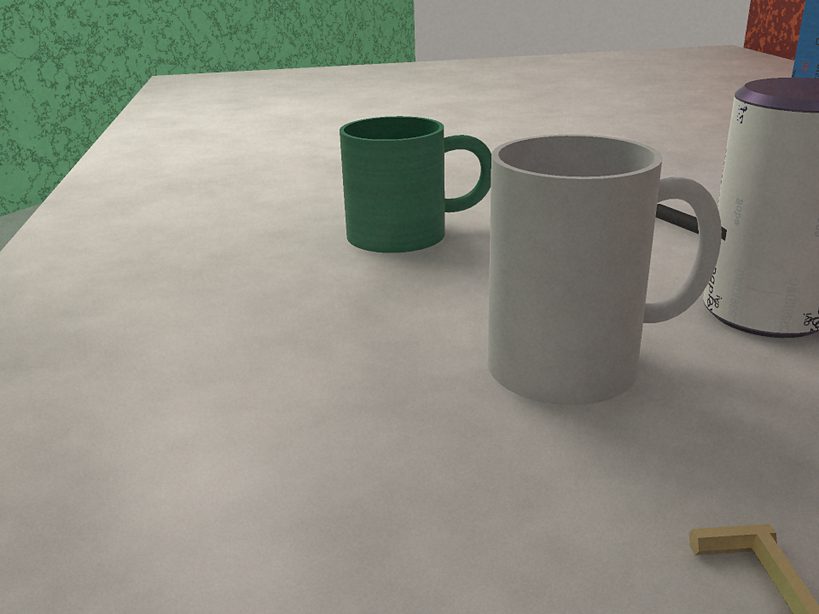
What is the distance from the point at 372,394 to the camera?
367mm

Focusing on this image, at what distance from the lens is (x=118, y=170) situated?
0.730 metres

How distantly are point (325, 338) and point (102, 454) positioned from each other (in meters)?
0.130

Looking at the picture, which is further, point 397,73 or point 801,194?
point 397,73

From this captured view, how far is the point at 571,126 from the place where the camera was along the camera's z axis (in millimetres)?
833

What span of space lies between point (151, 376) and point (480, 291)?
0.194 m

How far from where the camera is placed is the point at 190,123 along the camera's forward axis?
0.901m

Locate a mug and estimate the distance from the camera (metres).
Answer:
(581, 263), 0.323 metres

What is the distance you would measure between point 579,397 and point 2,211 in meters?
3.309

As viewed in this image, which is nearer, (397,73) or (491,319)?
(491,319)

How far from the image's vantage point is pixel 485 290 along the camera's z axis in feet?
1.533

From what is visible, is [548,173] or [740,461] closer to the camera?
[740,461]

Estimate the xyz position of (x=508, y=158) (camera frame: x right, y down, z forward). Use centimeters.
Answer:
(4.6, -6.9, 36.1)

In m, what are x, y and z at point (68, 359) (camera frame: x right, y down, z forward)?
(-0.178, 0.027, 0.406)

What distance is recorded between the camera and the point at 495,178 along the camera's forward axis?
1.105 ft

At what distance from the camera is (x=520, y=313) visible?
344mm

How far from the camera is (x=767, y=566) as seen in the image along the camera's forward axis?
25.6 centimetres

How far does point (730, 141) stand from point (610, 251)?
0.120 meters
